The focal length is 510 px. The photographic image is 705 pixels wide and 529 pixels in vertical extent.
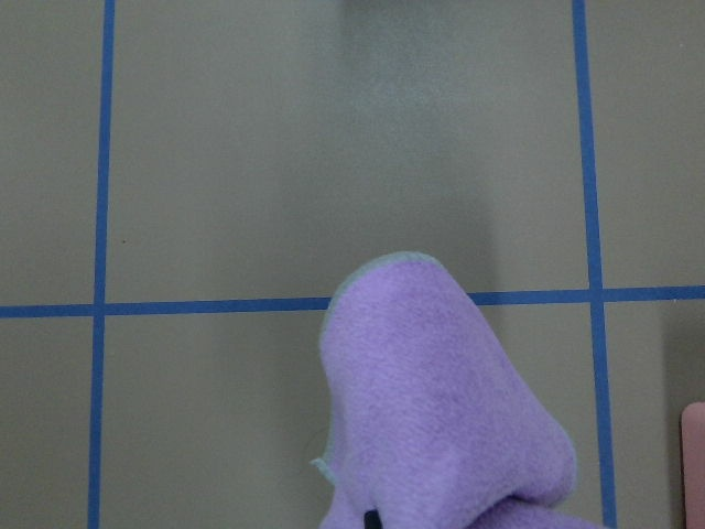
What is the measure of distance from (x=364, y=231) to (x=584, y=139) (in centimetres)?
18.6

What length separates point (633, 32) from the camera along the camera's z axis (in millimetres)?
399

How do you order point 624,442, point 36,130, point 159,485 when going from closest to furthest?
point 624,442, point 159,485, point 36,130

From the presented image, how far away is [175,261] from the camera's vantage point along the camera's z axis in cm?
42.3

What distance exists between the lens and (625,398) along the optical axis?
1.241 feet

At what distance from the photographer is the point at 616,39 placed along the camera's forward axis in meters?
0.40

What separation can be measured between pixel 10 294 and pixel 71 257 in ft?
0.21

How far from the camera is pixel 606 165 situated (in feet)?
1.29

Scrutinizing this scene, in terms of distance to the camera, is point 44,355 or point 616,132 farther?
point 44,355

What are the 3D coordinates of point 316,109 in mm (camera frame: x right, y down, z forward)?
(-31, -126, 420)

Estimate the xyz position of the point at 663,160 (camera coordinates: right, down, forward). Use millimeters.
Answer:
(237, -78, 389)

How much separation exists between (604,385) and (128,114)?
0.44 meters

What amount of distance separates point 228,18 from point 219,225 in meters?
0.18

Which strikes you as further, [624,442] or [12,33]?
[12,33]

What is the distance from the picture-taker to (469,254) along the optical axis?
0.40 m

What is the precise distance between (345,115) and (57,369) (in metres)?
0.32

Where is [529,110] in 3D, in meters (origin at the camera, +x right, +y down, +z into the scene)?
(0.139, -0.120, 0.402)

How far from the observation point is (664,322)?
380mm

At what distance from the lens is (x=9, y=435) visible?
16.70 inches

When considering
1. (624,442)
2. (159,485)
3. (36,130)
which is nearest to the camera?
(624,442)

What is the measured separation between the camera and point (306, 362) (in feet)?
1.33

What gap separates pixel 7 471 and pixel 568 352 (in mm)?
465
